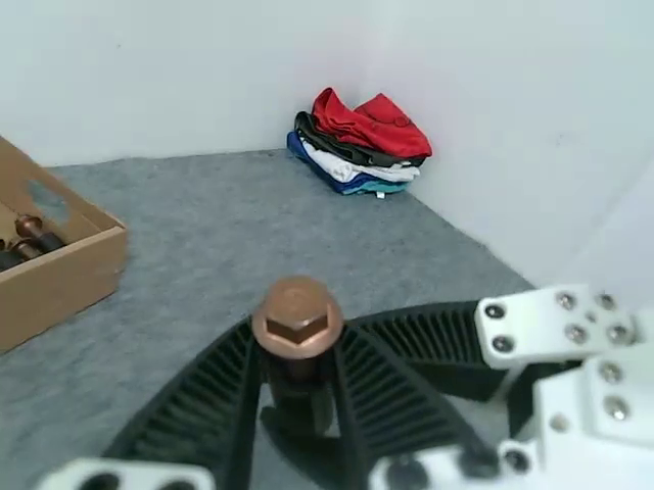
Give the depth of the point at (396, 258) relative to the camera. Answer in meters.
0.587 meters

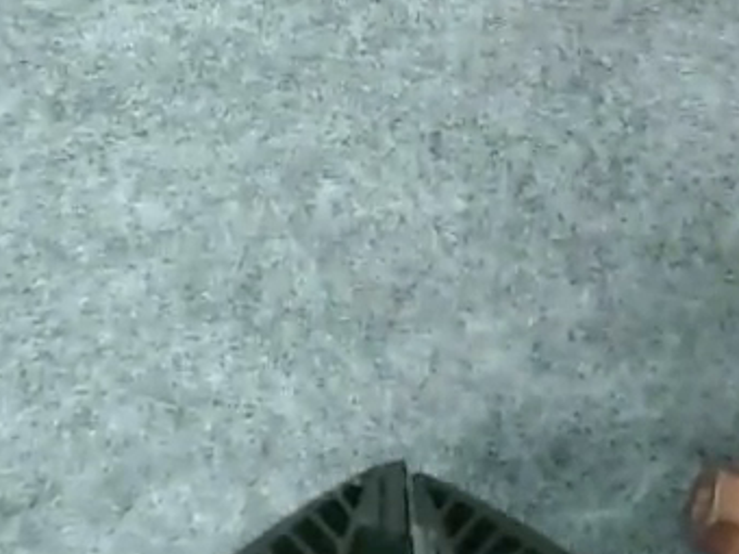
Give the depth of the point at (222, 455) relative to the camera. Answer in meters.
0.168 meters

